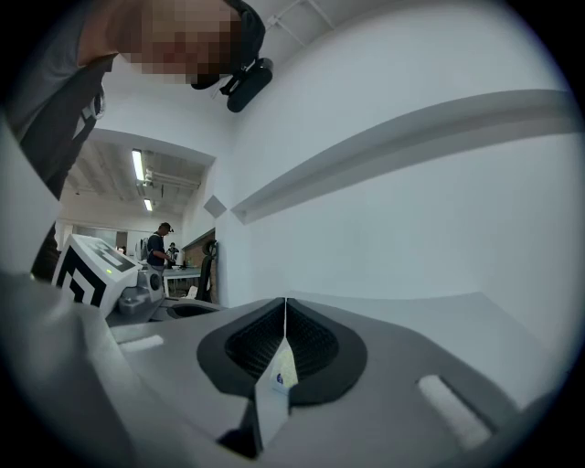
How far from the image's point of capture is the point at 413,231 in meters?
0.49

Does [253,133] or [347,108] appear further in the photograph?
[253,133]

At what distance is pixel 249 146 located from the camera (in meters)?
1.21

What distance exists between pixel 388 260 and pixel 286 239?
0.67 m

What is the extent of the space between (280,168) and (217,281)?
1.36m

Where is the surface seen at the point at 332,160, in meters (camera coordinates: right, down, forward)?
(0.227, -0.408, 0.717)

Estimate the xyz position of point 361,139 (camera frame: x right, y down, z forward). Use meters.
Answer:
(0.331, -0.444, 0.547)

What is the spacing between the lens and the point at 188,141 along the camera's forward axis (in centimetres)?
113.6

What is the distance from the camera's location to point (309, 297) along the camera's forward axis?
785 mm

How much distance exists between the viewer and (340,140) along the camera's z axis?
57.4cm

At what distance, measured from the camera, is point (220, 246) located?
137.0 cm

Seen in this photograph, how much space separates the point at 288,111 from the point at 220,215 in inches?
48.26

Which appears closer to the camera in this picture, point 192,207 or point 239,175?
point 239,175

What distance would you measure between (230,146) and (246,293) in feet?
5.77

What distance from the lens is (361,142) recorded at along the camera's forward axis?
0.56m

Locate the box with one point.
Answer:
[282,369]

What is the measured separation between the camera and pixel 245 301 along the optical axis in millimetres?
1282

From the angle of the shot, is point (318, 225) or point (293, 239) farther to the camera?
point (293, 239)
